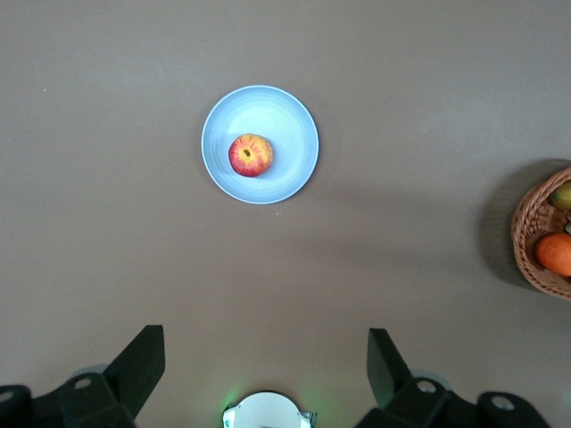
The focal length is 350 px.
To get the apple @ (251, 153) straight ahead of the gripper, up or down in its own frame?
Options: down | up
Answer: up
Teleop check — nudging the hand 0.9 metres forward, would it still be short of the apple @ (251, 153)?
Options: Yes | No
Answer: No
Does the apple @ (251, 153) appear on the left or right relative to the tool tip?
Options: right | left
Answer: left
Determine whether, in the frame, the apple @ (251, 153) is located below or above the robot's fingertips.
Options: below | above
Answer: above
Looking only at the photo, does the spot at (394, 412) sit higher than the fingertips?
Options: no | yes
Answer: no
